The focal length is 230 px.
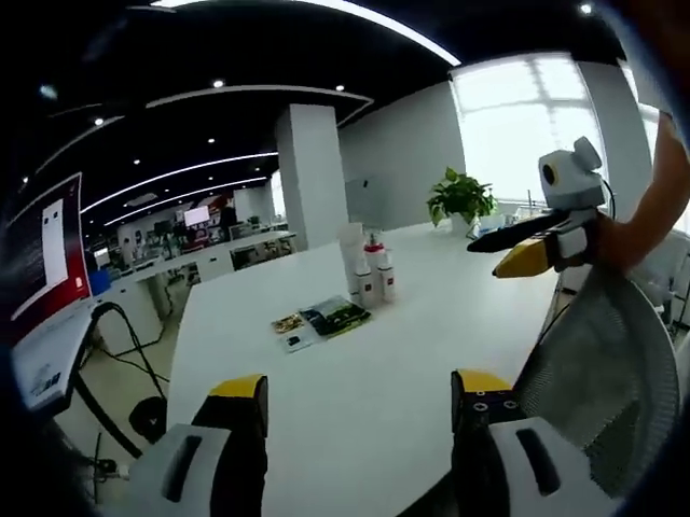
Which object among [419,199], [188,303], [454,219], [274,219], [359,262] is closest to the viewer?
[359,262]

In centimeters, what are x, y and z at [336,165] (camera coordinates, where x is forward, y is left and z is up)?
(287.4, 25.6, 147.4)

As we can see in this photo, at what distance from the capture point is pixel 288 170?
279.2 centimetres

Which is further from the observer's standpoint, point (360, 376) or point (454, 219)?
point (454, 219)

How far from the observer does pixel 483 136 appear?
75.89 inches

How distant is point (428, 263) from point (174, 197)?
6.348 meters

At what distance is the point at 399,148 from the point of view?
9.253 feet

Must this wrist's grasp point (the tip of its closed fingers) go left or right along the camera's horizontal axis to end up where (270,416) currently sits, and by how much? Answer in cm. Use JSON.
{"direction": "left", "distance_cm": 10.4}

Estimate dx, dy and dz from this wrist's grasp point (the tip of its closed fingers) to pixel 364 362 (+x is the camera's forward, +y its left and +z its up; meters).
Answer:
(0.196, -0.016, -0.083)

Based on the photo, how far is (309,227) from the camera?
286.5cm

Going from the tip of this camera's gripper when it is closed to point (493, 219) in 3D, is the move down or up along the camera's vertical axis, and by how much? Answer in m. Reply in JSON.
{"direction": "up", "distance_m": 0.300}

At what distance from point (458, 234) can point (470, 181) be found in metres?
0.303

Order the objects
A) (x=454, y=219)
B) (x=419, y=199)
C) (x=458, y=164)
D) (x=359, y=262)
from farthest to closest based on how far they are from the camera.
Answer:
1. (x=419, y=199)
2. (x=458, y=164)
3. (x=454, y=219)
4. (x=359, y=262)

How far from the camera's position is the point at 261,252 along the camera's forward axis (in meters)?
4.137

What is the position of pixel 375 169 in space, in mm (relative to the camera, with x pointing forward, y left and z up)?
(3266, -312, 1597)

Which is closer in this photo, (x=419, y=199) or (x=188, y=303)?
(x=188, y=303)

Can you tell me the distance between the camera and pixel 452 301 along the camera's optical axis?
0.462 m

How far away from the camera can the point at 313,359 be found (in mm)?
341

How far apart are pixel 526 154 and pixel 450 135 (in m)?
0.966

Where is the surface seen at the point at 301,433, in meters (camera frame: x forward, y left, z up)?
(0.204, 0.061, -0.180)

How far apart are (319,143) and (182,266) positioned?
7.407ft

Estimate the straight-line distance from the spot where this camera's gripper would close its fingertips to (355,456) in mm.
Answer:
140

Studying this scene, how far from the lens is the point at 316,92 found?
2.270m

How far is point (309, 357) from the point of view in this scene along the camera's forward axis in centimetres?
34.6

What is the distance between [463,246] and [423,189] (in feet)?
6.988

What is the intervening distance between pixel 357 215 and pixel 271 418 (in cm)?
377.9
